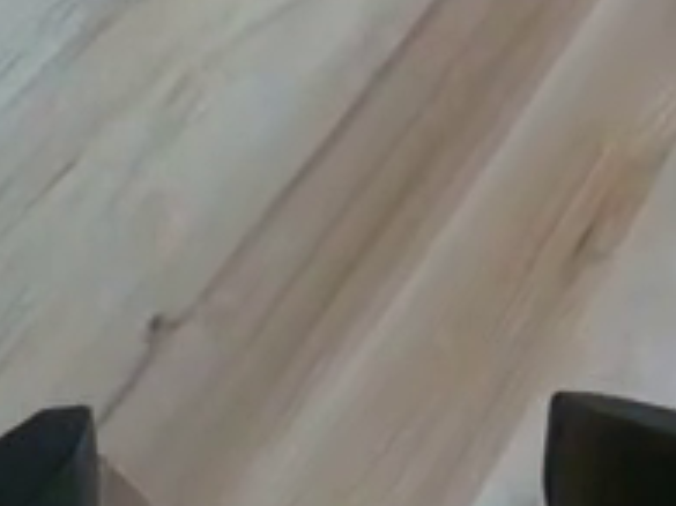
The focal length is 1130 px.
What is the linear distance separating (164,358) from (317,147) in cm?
5.4

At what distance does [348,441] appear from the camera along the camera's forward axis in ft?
0.698

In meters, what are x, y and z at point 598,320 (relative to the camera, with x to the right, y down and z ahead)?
(0.060, 0.016, 0.270)

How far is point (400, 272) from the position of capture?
22.8 cm

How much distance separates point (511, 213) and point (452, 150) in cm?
2.2

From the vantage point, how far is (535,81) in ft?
0.869

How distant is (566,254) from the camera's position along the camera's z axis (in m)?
0.265

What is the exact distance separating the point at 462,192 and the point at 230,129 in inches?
2.47

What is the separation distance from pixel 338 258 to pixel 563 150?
0.078 meters

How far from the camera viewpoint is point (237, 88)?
20.4 centimetres

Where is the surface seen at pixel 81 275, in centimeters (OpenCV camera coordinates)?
(-4.1, 0.4, 17.7)

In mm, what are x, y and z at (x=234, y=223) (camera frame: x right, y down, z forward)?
(-19, -5, 199)

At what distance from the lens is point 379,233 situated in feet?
0.737

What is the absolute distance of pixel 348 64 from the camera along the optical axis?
22.4 cm

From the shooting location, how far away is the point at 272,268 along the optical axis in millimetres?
205

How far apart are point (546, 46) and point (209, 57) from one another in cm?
10.0

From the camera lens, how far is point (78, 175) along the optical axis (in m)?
0.178
